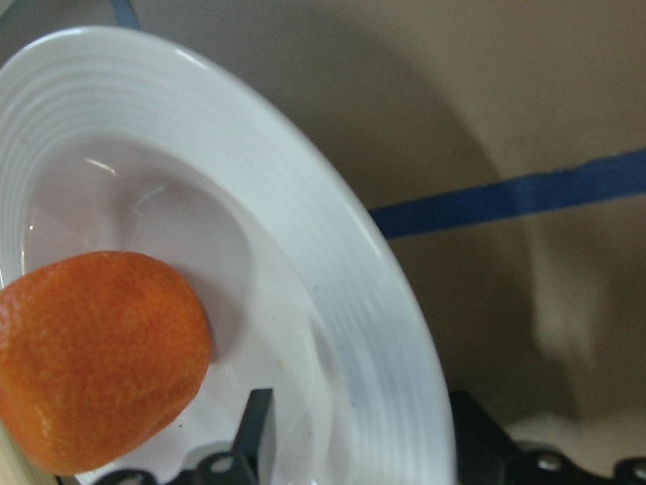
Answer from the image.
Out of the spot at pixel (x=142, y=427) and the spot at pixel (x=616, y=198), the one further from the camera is the spot at pixel (x=142, y=427).
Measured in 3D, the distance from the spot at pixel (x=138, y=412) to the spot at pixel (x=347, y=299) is eight centimetres.
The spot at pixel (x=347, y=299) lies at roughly eleven centimetres from the camera.
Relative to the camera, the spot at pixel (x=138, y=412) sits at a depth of fifteen centimetres.
